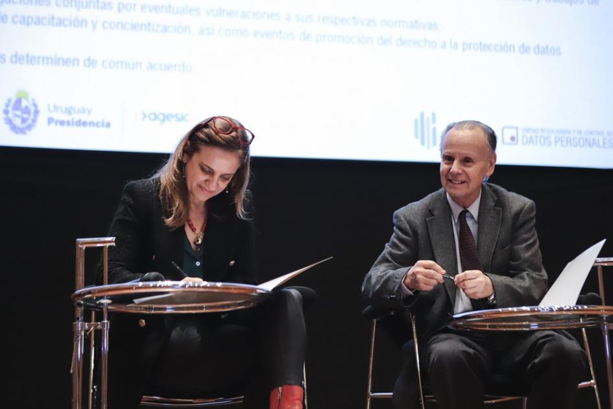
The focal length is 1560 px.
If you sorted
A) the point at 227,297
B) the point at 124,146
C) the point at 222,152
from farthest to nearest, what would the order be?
the point at 124,146 → the point at 222,152 → the point at 227,297

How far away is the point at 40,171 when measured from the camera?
296 inches

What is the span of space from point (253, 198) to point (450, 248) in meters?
2.26

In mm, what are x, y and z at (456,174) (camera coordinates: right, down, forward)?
(565, -114, 5887)

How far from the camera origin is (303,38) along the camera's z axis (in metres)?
7.81

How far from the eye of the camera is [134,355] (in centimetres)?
473

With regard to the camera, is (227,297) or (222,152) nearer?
(227,297)

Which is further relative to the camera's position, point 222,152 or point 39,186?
point 39,186

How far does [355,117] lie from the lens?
25.7 feet

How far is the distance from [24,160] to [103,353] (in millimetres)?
3281

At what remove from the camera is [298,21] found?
7.80 meters

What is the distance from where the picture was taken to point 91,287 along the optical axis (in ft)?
12.9

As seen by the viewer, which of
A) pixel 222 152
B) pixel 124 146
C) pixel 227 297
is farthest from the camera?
pixel 124 146

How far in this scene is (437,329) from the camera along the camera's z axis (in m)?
5.64

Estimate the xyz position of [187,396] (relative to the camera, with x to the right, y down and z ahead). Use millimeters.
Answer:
(-383, 618, 5035)

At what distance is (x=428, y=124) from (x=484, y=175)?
1930mm

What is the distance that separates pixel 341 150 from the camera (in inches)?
307

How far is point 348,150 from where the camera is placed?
780 cm

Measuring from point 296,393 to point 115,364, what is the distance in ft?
2.10

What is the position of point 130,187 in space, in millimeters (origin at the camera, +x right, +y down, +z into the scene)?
(-621, -58, 5492)

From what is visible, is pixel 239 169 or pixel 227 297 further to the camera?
pixel 239 169

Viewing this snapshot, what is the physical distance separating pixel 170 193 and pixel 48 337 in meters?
2.27

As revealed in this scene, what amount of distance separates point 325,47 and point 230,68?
54 centimetres
